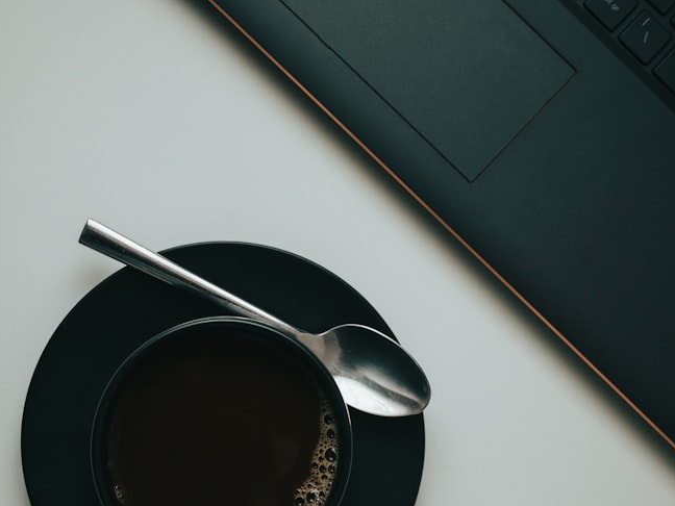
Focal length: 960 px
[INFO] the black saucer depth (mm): 374
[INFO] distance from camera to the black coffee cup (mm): 365
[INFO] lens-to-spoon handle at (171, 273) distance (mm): 371
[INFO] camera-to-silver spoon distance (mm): 382
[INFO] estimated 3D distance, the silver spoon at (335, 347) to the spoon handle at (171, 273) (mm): 71
